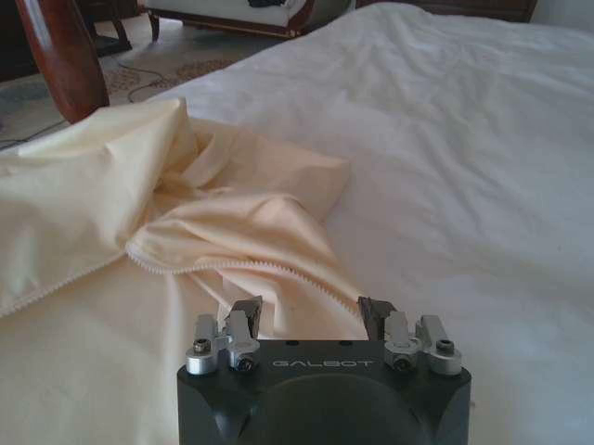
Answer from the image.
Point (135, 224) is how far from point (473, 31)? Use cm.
115.3cm
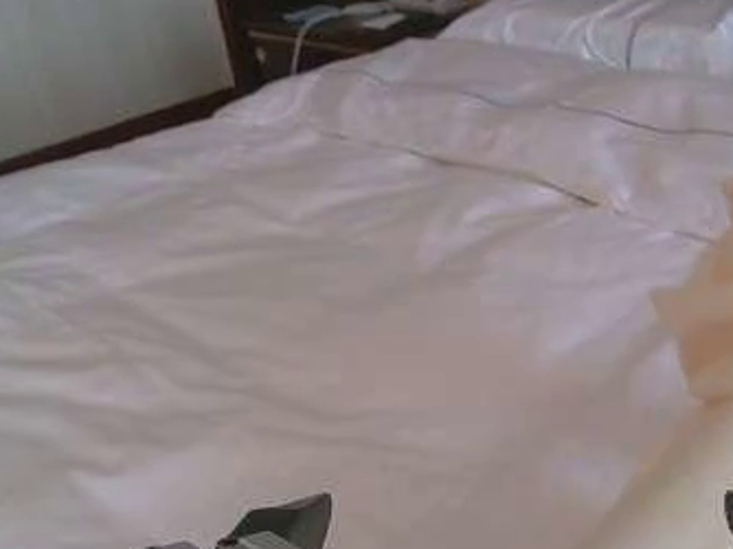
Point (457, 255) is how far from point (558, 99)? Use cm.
46.8cm
